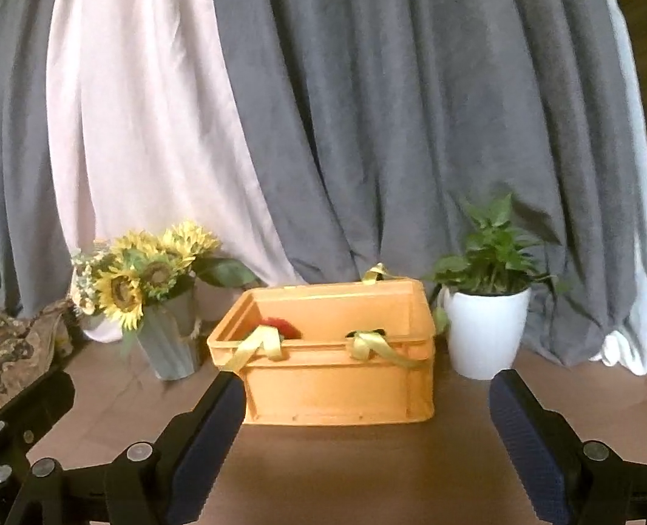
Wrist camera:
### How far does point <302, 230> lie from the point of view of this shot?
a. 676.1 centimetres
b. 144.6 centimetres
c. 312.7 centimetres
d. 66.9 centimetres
d

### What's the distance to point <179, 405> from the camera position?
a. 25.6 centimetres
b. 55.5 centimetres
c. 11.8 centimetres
b

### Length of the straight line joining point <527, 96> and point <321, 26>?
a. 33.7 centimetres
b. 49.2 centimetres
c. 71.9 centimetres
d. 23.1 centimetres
a

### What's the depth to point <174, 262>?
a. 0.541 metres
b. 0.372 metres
a

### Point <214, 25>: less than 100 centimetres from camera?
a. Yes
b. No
a

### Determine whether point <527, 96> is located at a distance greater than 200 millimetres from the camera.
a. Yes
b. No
a

